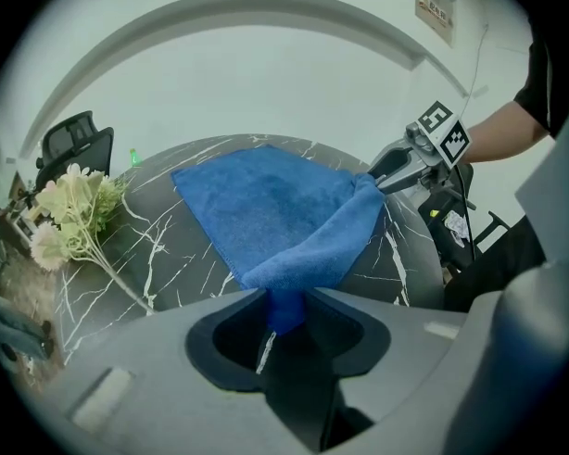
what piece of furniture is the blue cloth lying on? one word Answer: Table
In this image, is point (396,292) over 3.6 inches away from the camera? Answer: Yep.
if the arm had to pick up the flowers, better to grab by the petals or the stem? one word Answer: Stem
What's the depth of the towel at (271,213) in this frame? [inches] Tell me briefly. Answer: The towel at (271,213) sits 7.3 inches from the camera.
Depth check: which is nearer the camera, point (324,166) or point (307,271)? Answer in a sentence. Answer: Of point (324,166) and point (307,271), the lower depth value goes to point (307,271).
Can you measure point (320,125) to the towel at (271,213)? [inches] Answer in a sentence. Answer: In the real scene, point (320,125) and the towel at (271,213) are separated by 36.1 inches, point to point.
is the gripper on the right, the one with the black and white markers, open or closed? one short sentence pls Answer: It's closed on a corner of the blue cloth.
